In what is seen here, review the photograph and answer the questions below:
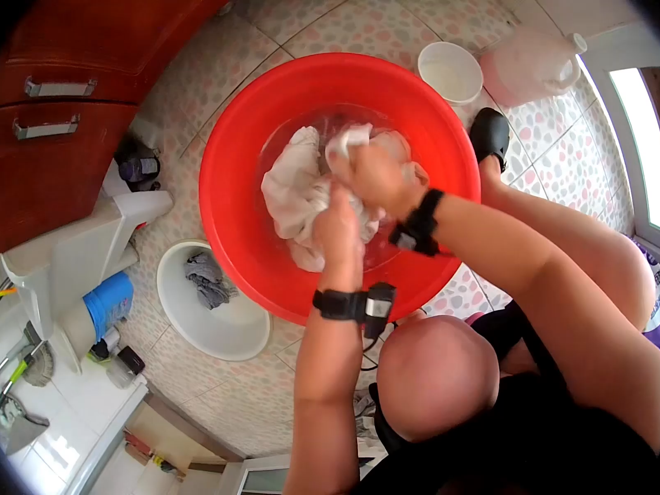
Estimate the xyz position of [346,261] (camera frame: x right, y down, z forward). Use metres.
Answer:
(0.019, 0.017, 0.303)

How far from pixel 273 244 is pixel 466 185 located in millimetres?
387

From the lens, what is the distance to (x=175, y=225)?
25.08 inches

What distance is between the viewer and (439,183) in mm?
419

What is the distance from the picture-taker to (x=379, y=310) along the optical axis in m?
0.292

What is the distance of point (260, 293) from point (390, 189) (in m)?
0.313

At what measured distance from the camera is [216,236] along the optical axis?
1.441 ft

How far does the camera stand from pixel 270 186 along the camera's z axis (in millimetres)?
452

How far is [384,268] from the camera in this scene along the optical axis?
20.83 inches

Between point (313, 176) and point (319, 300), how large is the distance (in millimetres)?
260

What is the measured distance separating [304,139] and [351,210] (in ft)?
0.744

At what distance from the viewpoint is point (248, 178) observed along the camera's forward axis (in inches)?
18.15

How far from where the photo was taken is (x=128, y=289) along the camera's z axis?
2.437 ft

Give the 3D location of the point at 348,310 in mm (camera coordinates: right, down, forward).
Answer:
(22, 75, 293)

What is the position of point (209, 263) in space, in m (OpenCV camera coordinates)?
(-0.303, 0.039, 0.585)

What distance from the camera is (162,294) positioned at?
0.559 m

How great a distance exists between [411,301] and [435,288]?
5.0 centimetres

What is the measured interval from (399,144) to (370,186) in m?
0.182
